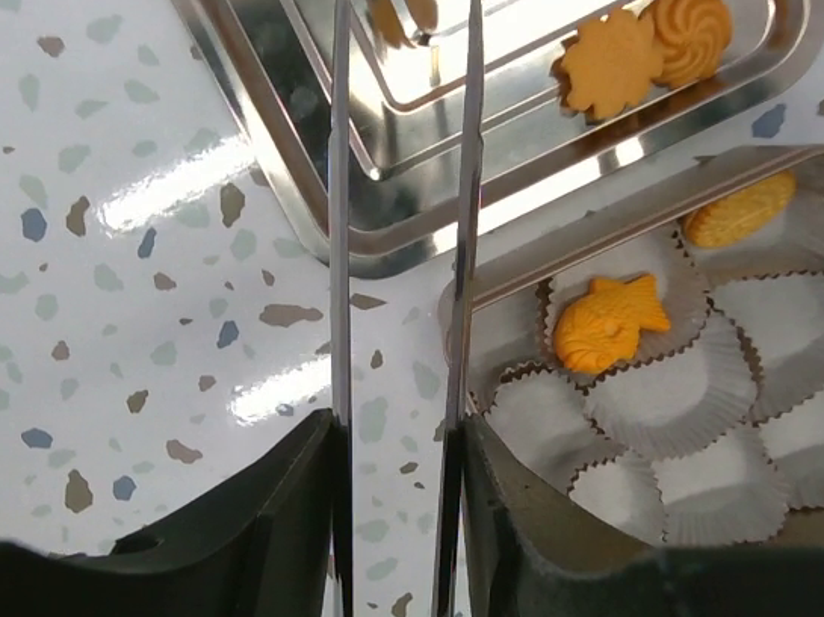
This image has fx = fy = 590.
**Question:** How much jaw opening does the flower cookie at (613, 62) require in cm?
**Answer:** 3.9 cm

